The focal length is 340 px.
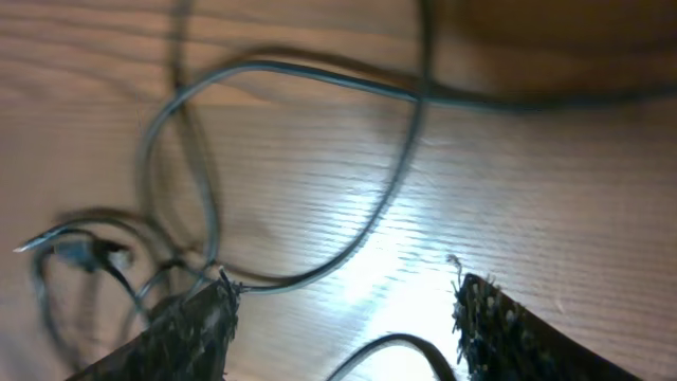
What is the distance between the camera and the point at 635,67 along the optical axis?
0.380 ft

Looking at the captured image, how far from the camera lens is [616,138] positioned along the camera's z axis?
123 millimetres

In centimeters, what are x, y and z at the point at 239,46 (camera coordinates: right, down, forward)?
(-4.6, -6.9, 16.5)

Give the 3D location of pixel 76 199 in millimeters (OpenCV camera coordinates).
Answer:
(-185, 8, 244)

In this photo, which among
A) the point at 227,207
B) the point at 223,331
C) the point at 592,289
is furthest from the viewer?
the point at 227,207

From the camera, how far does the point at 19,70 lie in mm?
226

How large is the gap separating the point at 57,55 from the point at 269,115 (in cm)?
15.1

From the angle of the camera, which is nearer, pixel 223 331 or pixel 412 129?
pixel 223 331

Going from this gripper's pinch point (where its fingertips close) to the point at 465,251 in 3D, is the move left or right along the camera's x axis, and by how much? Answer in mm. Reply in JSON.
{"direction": "right", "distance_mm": 59}

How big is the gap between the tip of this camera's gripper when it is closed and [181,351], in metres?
0.039

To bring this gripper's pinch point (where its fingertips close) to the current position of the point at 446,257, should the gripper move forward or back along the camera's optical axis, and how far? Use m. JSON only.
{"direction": "forward", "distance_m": 0.064}

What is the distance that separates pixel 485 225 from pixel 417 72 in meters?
0.072

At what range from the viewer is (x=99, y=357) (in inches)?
11.64

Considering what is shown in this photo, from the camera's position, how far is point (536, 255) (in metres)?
0.144

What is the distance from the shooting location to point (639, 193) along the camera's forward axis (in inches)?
4.94

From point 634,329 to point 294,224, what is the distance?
15.6 centimetres

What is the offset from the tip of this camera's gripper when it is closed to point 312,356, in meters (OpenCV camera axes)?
(-0.014, 0.066, 0.112)

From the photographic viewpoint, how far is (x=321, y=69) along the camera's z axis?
15.4cm

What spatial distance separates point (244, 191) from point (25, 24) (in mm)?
177

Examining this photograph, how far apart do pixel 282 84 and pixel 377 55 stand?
0.047 m

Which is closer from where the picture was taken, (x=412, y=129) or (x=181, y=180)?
(x=412, y=129)

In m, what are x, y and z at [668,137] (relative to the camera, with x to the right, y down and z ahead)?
(0.115, -0.018, 0.118)

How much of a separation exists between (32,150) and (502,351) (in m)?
0.315

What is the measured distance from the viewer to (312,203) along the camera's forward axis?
0.176 meters

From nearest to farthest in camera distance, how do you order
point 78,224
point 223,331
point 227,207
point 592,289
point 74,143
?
point 223,331 < point 592,289 < point 227,207 < point 74,143 < point 78,224

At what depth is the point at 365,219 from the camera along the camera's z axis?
0.551 feet

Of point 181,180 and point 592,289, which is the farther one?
point 181,180
